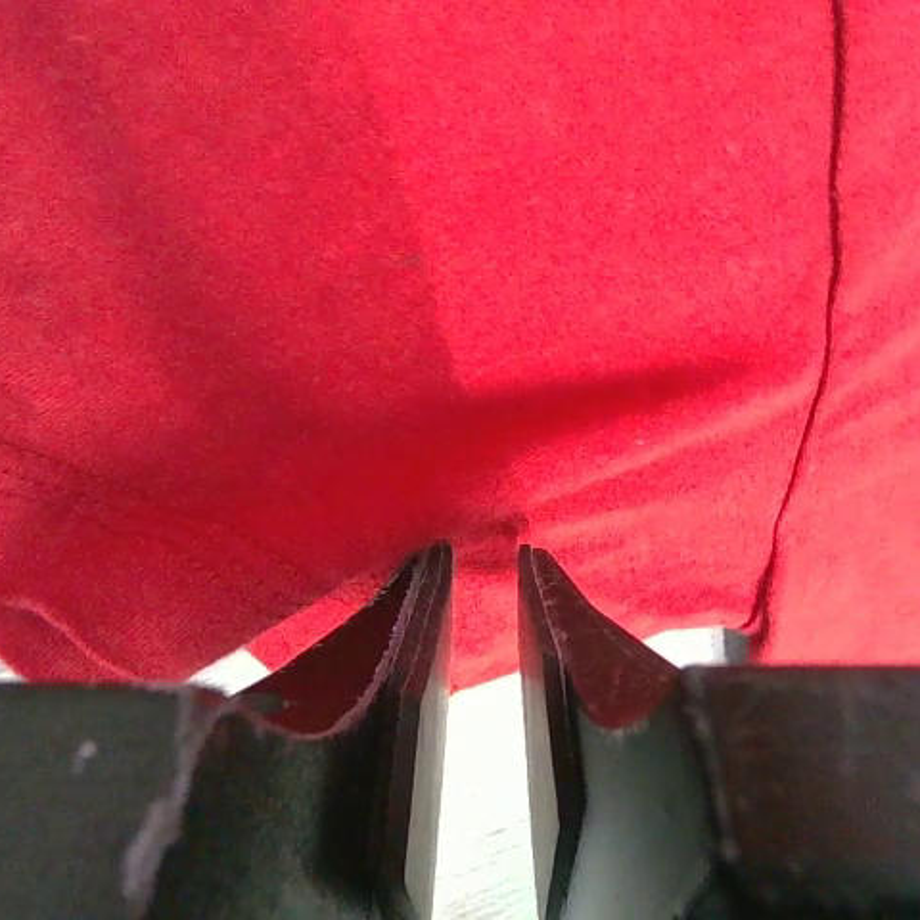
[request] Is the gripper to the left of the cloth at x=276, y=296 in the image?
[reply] No.
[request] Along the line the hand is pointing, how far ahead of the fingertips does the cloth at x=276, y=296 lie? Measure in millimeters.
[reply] 13 millimeters.
